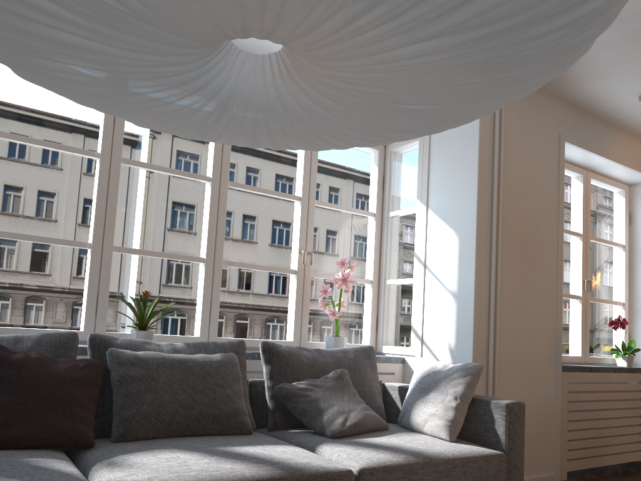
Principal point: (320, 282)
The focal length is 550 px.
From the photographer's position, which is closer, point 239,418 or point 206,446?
point 206,446

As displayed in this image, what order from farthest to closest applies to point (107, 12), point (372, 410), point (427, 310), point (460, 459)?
point (427, 310), point (372, 410), point (460, 459), point (107, 12)

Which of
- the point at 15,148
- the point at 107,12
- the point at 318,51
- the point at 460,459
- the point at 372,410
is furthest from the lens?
the point at 15,148

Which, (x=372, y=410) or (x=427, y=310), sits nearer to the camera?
(x=372, y=410)

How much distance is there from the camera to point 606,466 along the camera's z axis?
14.9ft

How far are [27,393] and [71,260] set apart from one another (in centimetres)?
5570

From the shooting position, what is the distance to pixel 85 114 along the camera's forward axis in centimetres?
2622

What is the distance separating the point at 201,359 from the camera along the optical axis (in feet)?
8.91

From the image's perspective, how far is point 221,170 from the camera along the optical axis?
11.9 feet

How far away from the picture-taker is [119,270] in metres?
53.8

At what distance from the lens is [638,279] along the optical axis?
5.01 m

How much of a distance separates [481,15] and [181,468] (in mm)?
1732

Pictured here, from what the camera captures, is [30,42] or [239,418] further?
[239,418]

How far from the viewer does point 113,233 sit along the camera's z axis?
127 inches

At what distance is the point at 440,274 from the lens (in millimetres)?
3807

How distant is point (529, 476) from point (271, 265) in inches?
1970

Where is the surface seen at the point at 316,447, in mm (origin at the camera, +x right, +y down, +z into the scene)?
(-19, 765, 2564)

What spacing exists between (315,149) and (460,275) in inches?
90.0

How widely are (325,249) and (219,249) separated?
50.2 meters

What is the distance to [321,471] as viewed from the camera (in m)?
2.17

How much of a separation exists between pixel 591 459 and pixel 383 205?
249 cm

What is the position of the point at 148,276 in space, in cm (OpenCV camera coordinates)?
(-1625, -53, 5215)

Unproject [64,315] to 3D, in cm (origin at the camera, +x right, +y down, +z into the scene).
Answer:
(-2426, 320, 5238)
